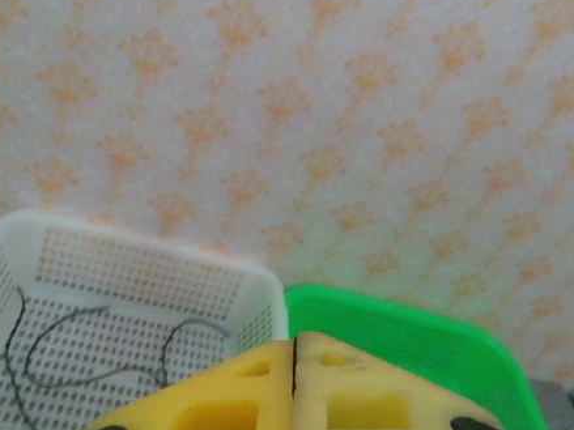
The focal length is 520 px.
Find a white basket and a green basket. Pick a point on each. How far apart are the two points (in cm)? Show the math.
White basket: pixel (69, 264), depth ≈ 63.6 cm
Green basket: pixel (441, 349), depth ≈ 77.4 cm
Gap in the image plane ≈ 52.3 cm
Depth gap = 77.4 − 63.6 = 13.8 cm
Straight-line distance = √(gap in the image plane² + depth gap²) = √(52.3² + 13.8²) = 54.1 cm
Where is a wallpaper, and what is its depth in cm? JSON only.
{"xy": [421, 81], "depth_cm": 53.8}
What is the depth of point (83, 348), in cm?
60.5
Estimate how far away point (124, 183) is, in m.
0.599
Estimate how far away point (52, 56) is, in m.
0.502
